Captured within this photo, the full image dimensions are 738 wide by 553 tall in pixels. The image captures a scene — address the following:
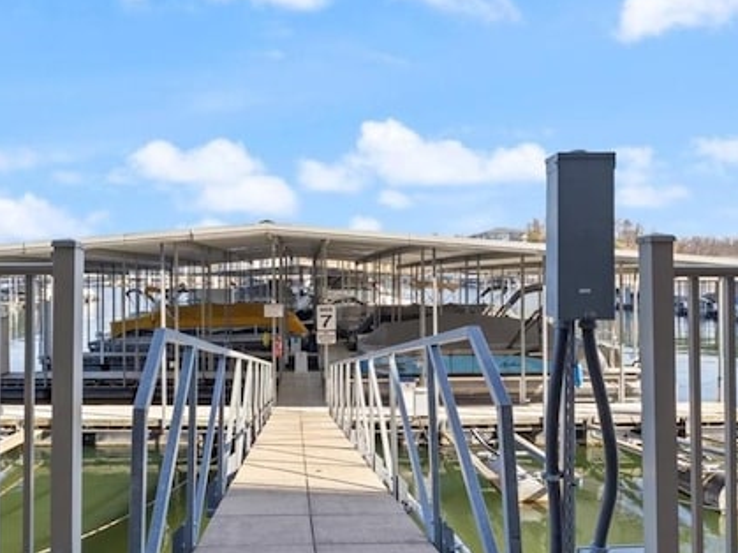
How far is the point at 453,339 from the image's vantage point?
9.91 feet

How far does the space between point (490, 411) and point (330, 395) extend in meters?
4.28

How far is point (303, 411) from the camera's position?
409 inches

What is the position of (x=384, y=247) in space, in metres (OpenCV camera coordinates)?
(0.28, -0.54, 14.19)

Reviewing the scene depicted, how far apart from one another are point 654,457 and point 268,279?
19.7 metres

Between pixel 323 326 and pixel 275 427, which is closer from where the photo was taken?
pixel 275 427

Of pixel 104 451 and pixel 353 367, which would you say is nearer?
pixel 353 367

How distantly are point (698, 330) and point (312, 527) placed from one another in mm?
2160

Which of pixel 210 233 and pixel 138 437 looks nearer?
pixel 138 437

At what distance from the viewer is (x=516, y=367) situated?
14724mm

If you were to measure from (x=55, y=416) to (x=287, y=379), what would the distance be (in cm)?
1197

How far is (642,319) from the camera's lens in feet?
7.34

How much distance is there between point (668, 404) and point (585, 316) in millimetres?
342

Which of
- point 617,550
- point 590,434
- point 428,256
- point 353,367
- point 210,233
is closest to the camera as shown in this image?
point 617,550

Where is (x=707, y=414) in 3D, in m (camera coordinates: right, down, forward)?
(5.24, 2.16, 12.16)

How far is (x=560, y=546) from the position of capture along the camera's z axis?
7.83 ft

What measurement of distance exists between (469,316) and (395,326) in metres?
1.91

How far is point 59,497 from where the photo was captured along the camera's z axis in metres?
2.05

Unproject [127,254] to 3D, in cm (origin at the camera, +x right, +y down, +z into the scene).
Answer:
(-442, -40, 1345)

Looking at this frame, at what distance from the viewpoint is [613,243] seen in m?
2.32

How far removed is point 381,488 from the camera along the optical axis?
185 inches

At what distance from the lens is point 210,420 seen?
13.7ft

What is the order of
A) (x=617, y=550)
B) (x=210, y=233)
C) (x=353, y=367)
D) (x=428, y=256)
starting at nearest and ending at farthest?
(x=617, y=550)
(x=353, y=367)
(x=210, y=233)
(x=428, y=256)
